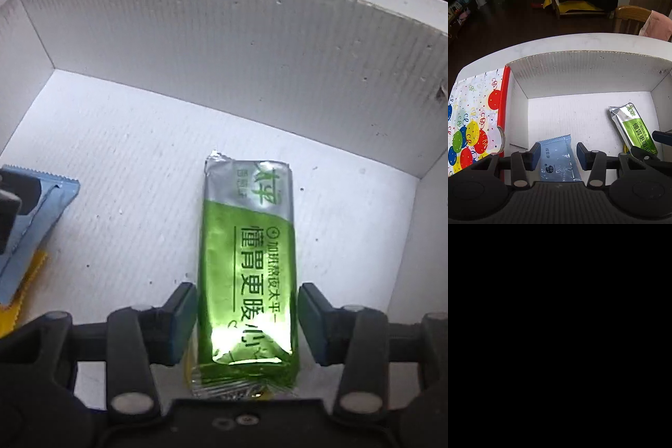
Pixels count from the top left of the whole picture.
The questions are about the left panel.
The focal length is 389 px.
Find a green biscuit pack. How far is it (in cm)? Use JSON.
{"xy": [250, 264], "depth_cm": 17.5}
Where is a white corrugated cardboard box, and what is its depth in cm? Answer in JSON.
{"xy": [237, 19], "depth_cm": 17.2}
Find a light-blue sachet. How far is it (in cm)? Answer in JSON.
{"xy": [39, 233], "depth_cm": 18.9}
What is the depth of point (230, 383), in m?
0.159
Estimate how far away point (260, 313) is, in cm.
16.6
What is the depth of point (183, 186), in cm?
22.3
